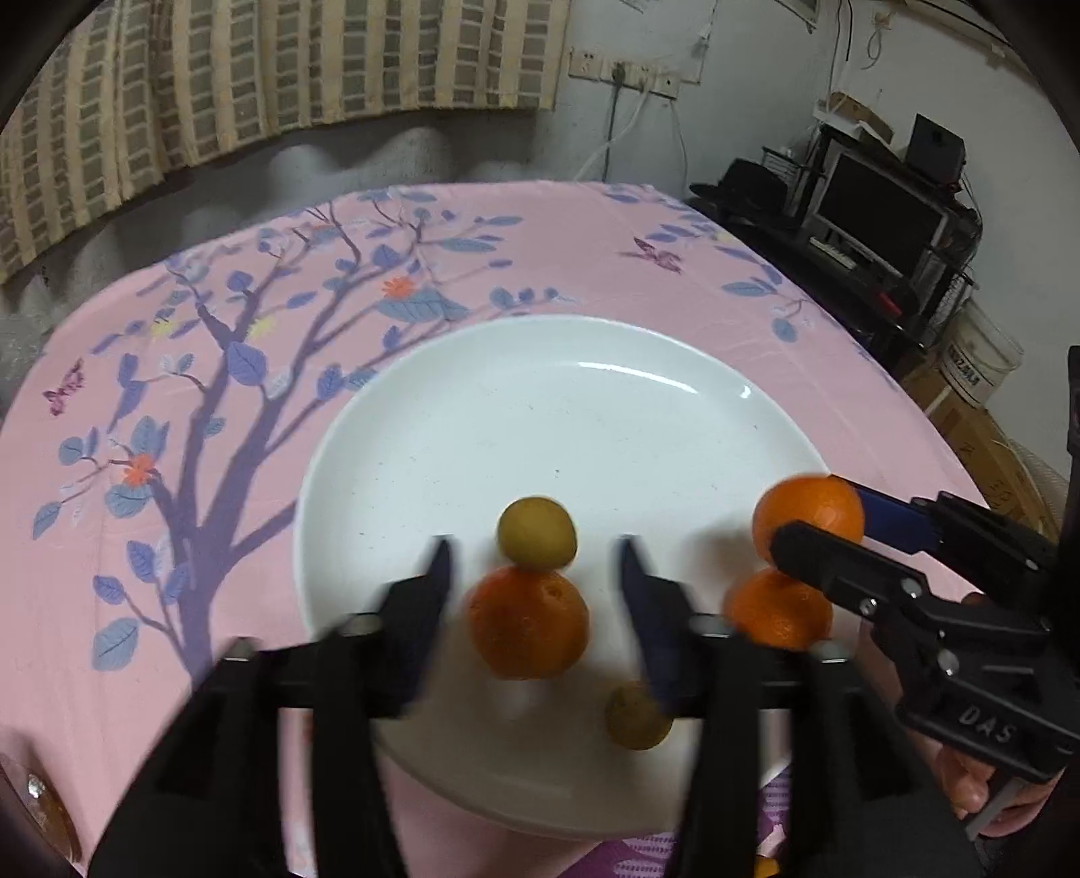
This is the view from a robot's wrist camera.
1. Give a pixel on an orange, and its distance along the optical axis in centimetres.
(526, 621), 12.2 cm
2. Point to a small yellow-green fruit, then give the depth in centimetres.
(536, 531), 12.0 cm
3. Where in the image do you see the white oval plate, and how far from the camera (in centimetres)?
(607, 419), 23.0 cm
